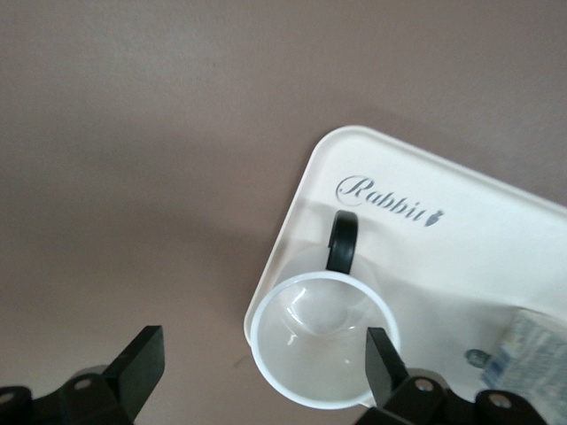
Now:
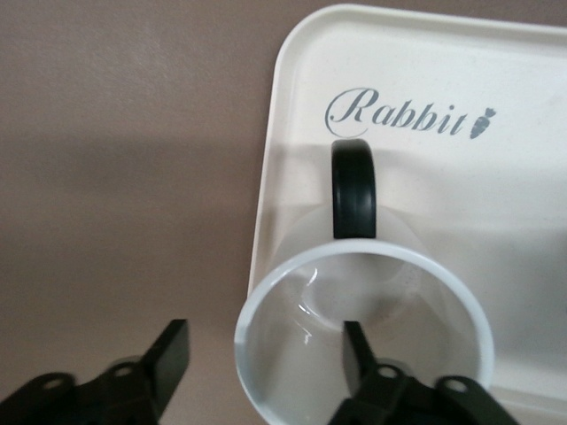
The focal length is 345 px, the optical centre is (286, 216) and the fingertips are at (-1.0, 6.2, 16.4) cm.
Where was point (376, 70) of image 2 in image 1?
[375, 168]
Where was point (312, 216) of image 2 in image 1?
[313, 250]
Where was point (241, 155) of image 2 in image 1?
[275, 198]
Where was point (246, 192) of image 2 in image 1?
[271, 223]
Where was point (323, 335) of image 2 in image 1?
[301, 334]
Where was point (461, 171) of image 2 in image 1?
[415, 245]
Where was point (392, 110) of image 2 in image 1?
[380, 195]
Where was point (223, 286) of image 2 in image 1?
[237, 283]
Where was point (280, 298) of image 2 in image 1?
[277, 301]
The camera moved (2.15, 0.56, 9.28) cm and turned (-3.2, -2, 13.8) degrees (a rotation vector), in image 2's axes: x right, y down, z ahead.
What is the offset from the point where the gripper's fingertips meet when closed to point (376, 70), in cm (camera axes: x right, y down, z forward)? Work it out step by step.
Match in image 1: (375, 168)
Lens distortion: small
Without the rotation = (375, 168) rotated by (3.2, 2, -13.8) degrees = (372, 126)
Disparity in y = 126 − 70 = 56 px
Pixels from centre = 126 − 216 = -90 px
Depth = (focal length × move down − pixels from centre × move ahead) ÷ disparity = (345 × 0.56 − (-90) × 9.28) ÷ 56 = (193.2 − (-835.2)) ÷ 56 = 1028.4 ÷ 56 = 18.4 cm
Right of the camera = (x − centre x) × depth ÷ focal length = (376 − 286) × 18.4 ÷ 345 = 4.8 cm
Down from the camera = (y − centre y) × depth ÷ focal length = (70 − 216) × 18.4 ÷ 345 = -7.8 cm
Offset = (right, down, depth) − fingertips = (4.8, -7.8, 18.4) − (-1.0, 6.2, 16.4) = (5.8, -14.0, 2.0) cm
Would the fingertips close on that exact spot? no
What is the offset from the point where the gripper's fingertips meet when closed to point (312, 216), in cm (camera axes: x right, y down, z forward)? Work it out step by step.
Match in image 1: (313, 250)
Lens distortion: small
Without the rotation = (313, 250) rotated by (3.2, 2, -13.8) degrees = (330, 222)
Disparity in x = 330 − 312 = 18 px
Pixels from centre = 330 − 286 = 44 px
Depth = (focal length × move right − pixels from centre × move ahead) ÷ disparity = (345 × 2.15 − 44 × 9.28) ÷ 18 = (741.75 − 408.32) ÷ 18 = 333.43 ÷ 18 = 18.5 cm
Right of the camera = (x − centre x) × depth ÷ focal length = (312 − 286) × 18.5 ÷ 345 = 1.4 cm
Down from the camera = (y − centre y) × depth ÷ focal length = (216 − 216) × 18.5 ÷ 345 = 0.0 cm
Offset = (right, down, depth) − fingertips = (1.4, 0.0, 18.5) − (-1.0, 6.2, 16.4) = (2.4, -6.2, 2.1) cm
Would the fingertips close on that exact spot? no
